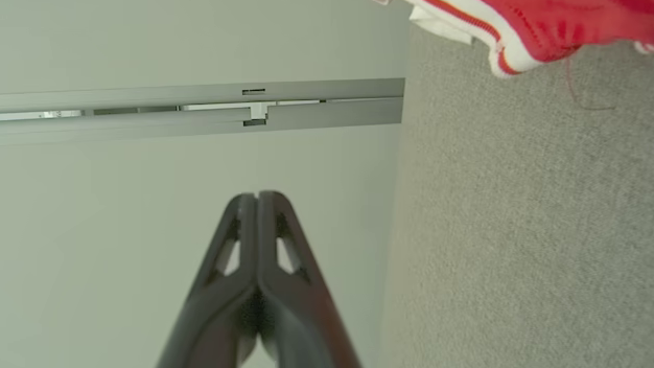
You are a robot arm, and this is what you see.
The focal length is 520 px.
The distance between the lens and point (378, 51) is 47 cm.
The range from the camera to point (165, 52) is 43 cm.
Point (339, 175) and point (442, 238) are 22 cm apart.
Measured from the camera, the closer of point (442, 238) and point (577, 237) is point (577, 237).
